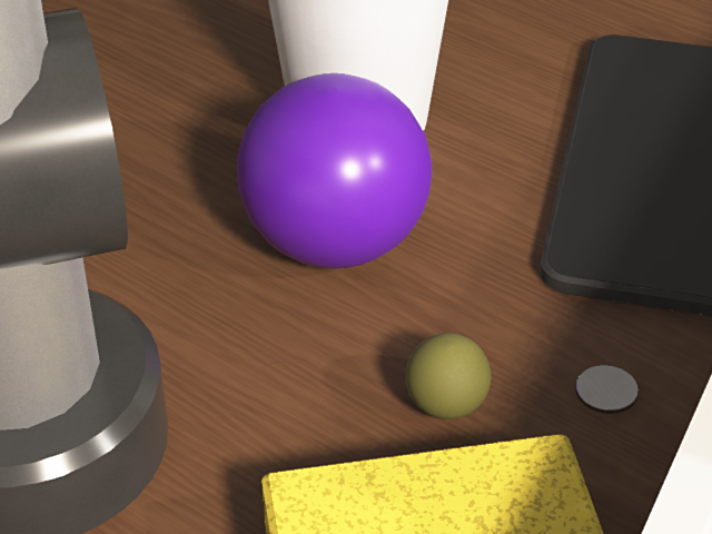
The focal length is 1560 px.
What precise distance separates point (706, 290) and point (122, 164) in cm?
22.3

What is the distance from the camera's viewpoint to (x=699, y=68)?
624mm

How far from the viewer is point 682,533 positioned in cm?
36.2

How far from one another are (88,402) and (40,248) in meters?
0.07

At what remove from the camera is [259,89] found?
2.061ft

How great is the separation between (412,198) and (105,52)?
193 millimetres

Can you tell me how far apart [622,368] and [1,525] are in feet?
0.67

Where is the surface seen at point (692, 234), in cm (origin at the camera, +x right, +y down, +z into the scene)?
(11.9, -1.2, 54.6)

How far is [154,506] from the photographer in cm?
46.6

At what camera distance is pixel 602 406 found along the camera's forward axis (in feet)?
1.62

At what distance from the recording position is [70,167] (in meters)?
0.38

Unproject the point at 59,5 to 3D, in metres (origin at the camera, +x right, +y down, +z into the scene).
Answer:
(-0.128, -0.113, 0.677)

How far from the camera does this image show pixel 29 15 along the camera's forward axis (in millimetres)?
374

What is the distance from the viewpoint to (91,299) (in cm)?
48.3

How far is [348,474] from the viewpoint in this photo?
439 mm

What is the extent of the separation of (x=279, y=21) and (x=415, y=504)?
0.21 meters

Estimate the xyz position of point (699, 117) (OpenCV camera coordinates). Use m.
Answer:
(0.133, -0.058, 0.599)
